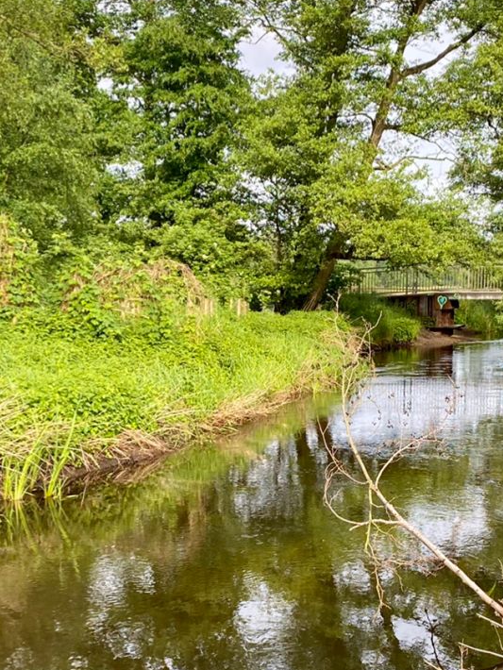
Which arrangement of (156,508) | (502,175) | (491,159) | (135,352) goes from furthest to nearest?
1. (502,175)
2. (491,159)
3. (135,352)
4. (156,508)

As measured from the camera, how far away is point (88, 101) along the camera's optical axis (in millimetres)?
25679

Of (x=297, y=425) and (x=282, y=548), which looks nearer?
(x=282, y=548)

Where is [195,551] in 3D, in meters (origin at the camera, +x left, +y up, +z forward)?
(0.50, -1.95, 7.24)

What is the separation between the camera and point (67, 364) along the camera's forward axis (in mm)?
10483

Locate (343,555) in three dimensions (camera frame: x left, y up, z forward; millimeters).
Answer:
(-803, -1942, 7106)

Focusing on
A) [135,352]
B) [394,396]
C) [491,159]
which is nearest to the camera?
[135,352]

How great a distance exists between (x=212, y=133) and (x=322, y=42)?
12.9 feet

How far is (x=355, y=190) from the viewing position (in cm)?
2223

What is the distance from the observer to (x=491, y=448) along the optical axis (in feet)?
37.2

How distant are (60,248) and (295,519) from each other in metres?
7.09

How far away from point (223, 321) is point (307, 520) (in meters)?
9.50

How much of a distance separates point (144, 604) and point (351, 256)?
19.3 m

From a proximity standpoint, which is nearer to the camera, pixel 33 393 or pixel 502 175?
pixel 33 393

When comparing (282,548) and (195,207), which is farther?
(195,207)

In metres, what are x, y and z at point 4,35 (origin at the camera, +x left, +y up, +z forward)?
(4.58, 5.41, 16.15)

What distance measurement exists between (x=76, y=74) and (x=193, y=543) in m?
18.7

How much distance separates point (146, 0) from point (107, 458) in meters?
20.9

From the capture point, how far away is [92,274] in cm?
1338

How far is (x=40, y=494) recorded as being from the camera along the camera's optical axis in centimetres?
874

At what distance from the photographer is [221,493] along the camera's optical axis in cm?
931

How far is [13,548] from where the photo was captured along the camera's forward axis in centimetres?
722

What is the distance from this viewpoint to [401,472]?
10025mm
